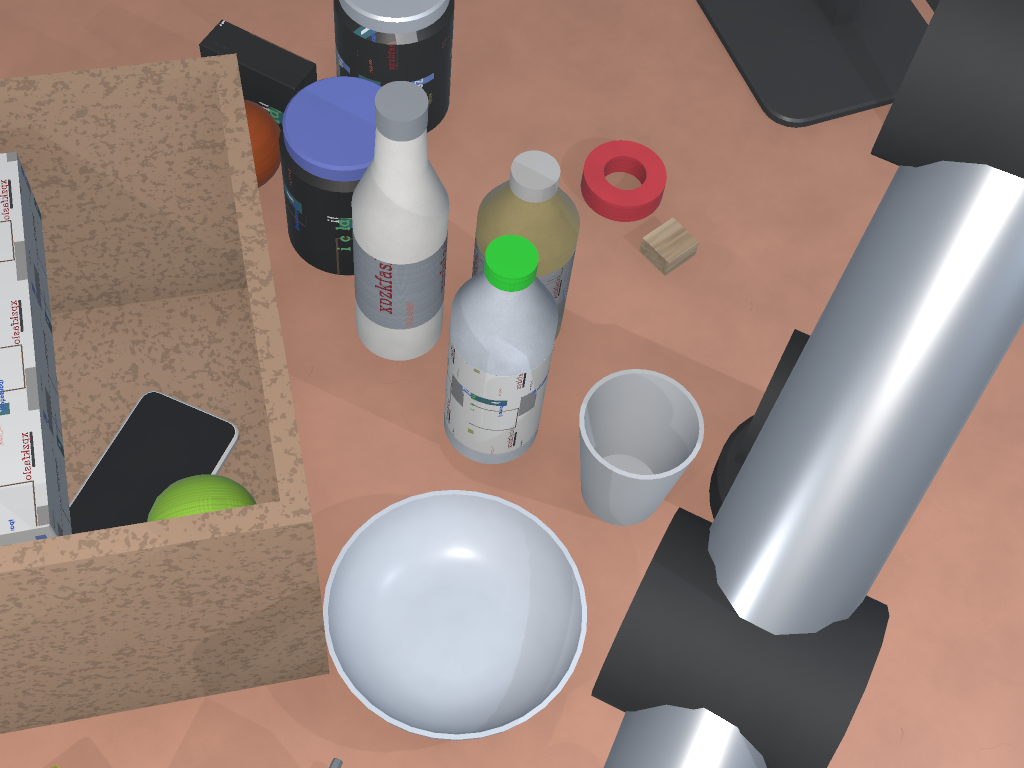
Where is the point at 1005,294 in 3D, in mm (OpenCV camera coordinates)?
(178, -32, 516)

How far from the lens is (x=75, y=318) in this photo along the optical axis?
38.45 inches

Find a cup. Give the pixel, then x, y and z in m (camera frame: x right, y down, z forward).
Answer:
[635,441], at (0.081, 0.038, 0.940)

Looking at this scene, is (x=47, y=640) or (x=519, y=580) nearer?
(x=47, y=640)

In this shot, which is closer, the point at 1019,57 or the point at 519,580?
the point at 1019,57

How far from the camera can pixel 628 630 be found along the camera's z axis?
56.9cm

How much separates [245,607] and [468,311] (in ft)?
0.694

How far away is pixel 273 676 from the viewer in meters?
0.850

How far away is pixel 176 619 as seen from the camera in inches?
29.30

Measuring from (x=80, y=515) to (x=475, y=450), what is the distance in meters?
0.253

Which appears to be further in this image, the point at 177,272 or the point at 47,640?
the point at 177,272

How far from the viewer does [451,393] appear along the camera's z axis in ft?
2.957

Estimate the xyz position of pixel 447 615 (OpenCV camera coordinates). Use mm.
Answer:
(-40, 144, 887)

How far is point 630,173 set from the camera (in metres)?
1.079

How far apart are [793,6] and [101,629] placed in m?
0.756

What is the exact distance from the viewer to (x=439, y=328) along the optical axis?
982 millimetres

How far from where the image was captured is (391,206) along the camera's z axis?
84.7cm

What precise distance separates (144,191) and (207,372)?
0.449 ft
